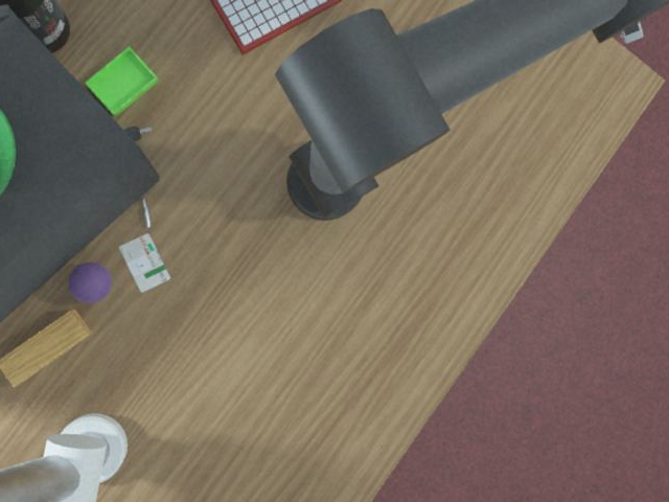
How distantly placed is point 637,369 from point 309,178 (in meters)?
1.561

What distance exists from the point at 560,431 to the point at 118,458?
147.9cm

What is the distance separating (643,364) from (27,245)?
6.289 ft

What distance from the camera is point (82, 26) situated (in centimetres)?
114.6

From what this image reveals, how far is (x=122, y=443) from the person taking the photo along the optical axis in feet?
3.578

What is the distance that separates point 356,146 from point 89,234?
2.272 ft

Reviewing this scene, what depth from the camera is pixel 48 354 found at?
3.540ft

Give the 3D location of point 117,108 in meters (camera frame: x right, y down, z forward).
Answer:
(-0.368, -0.242, 1.145)

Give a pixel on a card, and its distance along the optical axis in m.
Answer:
[144,263], 1.141 m

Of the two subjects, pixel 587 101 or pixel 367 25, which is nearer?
pixel 367 25

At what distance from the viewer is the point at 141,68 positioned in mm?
1154

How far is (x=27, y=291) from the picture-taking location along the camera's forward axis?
106.8 centimetres

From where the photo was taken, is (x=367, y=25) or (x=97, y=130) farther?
(x=97, y=130)

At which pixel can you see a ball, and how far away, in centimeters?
[90,282], 106.4 centimeters

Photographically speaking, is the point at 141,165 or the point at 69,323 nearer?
the point at 141,165

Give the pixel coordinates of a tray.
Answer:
(121,82)

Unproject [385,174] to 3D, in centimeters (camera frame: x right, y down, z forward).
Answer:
(9.0, -13.6, 121.1)

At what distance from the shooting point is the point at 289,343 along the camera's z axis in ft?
3.841

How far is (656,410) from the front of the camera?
7.097 ft

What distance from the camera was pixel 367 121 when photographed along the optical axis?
51.6cm
